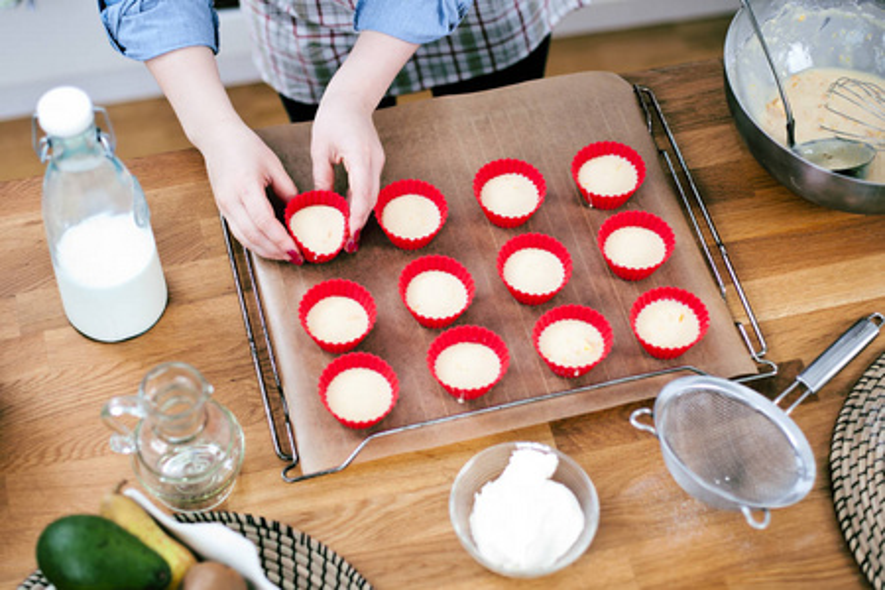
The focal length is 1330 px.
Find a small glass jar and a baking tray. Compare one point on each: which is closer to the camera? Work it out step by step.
Small glass jar: at (177, 437), depth: about 106.5 cm
Baking tray: at (474, 246), depth: about 128.5 cm
Compare the depths: 106.5 < 128.5
Closer to the camera: small glass jar
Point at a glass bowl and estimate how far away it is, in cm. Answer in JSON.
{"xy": [490, 472], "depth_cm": 112.9}
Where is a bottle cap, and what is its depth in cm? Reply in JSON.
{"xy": [65, 113], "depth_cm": 98.3}
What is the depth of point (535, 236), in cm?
127.4
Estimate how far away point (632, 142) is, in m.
1.35
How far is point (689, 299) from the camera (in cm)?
124.1
